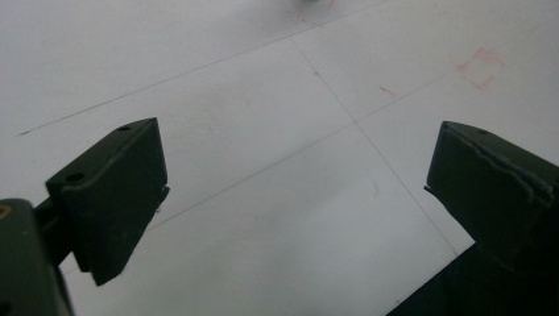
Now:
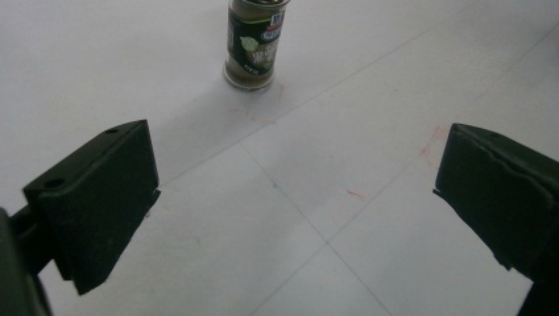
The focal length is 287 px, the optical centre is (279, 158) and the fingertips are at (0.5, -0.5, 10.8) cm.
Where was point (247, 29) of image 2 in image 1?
out of view
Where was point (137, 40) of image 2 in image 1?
out of view
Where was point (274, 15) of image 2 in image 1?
out of view
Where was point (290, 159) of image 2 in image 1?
[333, 56]
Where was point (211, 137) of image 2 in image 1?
[265, 30]
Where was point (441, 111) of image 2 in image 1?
[488, 35]
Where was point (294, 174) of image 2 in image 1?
[334, 67]
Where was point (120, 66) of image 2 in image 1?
out of view
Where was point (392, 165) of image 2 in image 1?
[426, 74]
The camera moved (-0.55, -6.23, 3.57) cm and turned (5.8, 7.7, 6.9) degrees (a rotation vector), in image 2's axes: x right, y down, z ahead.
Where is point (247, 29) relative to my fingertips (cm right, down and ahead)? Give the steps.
Same point in image 1: out of view, so can't triangulate
Estimated depth ≈ 18.4 cm
Right of the camera = (x − centre x) × depth ÷ focal length = (247 − 279) × 18.4 ÷ 287 = -2.1 cm
Down from the camera = (y − centre y) × depth ÷ focal length = (29 − 158) × 18.4 ÷ 287 = -8.3 cm
Offset = (right, down, depth) − fingertips = (-2.1, -8.3, 18.4) − (0.5, -0.5, 10.8) = (-2.6, -7.8, 7.6) cm
If I closed now, would that point be between the fingertips? no
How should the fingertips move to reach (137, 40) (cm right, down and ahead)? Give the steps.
Same point in image 1: out of view, so can't triangulate
Estimated depth ≈ 24.0 cm
Right of the camera ≈ -12.0 cm
Down from the camera ≈ -10.0 cm
Offset = (right, down, depth) − fingertips = (-12.0, -10.0, 24.0) − (0.5, -0.5, 10.8) = (-12.5, -9.5, 13.2) cm
If I closed now, would that point be between the fingertips? no
